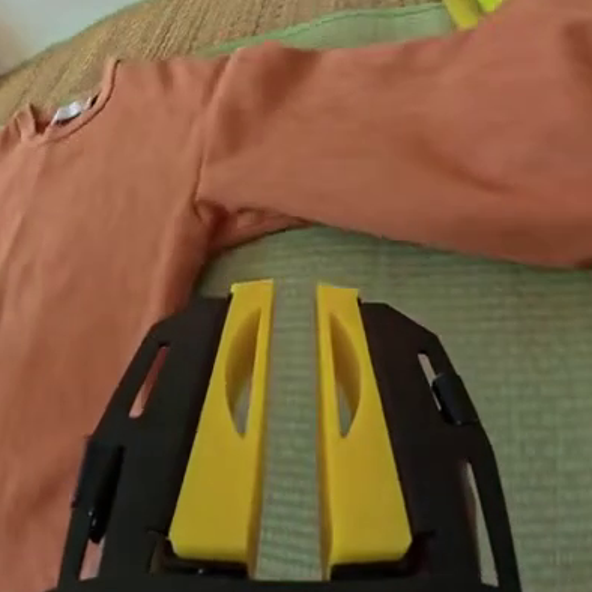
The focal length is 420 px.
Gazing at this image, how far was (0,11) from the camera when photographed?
0.728 meters

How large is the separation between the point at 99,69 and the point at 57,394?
0.597m

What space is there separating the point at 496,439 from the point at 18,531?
0.385 meters

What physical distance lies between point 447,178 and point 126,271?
0.291 metres

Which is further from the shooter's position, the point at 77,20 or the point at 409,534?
the point at 77,20

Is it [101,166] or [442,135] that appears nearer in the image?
[442,135]

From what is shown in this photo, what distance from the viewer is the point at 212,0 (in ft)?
2.044

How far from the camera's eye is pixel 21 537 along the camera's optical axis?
0.927 ft

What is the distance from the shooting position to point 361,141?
328mm

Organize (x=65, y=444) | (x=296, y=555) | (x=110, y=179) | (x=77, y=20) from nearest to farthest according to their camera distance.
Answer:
1. (x=296, y=555)
2. (x=65, y=444)
3. (x=110, y=179)
4. (x=77, y=20)

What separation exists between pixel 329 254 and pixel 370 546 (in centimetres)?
26.4

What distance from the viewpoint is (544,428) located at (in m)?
0.218

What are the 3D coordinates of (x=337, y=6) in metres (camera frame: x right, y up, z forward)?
(0.058, 0.395, 0.496)

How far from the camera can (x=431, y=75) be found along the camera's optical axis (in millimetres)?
330

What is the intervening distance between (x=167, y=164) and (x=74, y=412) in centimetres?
26.4

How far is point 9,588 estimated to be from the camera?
26.3 centimetres

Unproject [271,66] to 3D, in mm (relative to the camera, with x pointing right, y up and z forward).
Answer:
(-26, 240, 404)

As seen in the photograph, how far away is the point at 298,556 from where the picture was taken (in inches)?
9.00

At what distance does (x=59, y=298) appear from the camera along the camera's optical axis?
0.398 meters

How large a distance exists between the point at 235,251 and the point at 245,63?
219 mm

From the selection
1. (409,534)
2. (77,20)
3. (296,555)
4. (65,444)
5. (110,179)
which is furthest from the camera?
(77,20)

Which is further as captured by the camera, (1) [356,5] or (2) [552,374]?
(1) [356,5]

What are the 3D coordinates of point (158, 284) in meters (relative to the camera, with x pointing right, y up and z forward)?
(-0.120, 0.010, 0.354)
